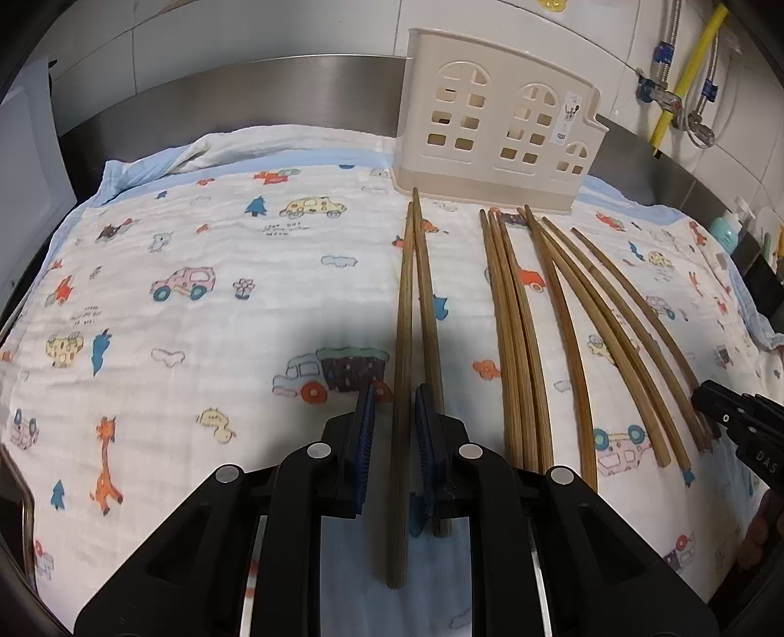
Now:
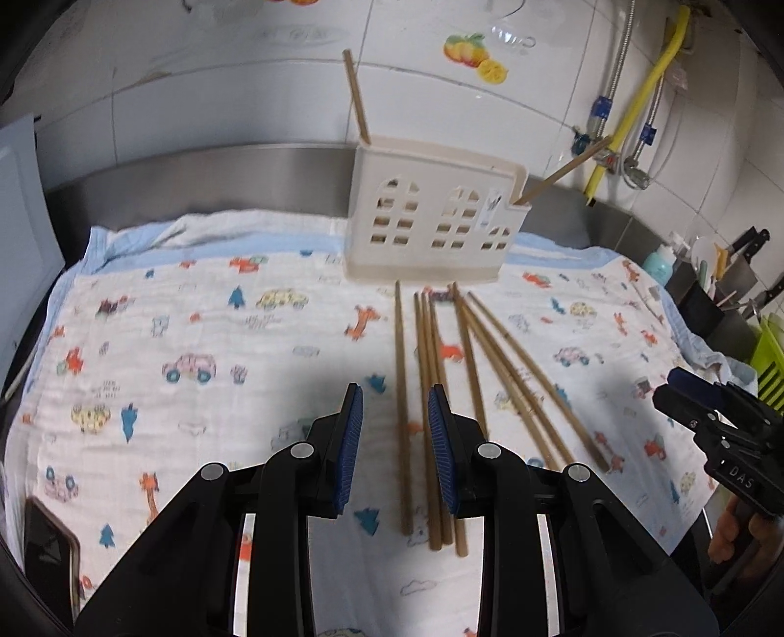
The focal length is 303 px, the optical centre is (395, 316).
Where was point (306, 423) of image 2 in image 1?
[328, 353]
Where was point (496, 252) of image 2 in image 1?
[572, 176]
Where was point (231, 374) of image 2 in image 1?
[233, 287]
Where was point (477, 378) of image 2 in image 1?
[568, 312]
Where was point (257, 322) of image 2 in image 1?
[277, 229]
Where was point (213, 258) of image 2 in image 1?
[235, 174]
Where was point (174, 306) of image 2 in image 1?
[181, 221]
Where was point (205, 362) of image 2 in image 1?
[203, 275]
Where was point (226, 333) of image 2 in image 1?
[236, 243]
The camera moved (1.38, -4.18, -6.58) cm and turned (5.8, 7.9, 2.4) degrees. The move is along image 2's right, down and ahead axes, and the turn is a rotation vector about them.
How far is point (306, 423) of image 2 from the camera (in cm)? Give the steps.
Match in image 1: (328, 353)
Lens distortion: too large to triangulate
Depth ≈ 19.6 cm
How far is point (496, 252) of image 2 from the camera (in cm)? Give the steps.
Match in image 1: (572, 176)
Lens distortion: too large to triangulate
Depth ≈ 33.2 cm
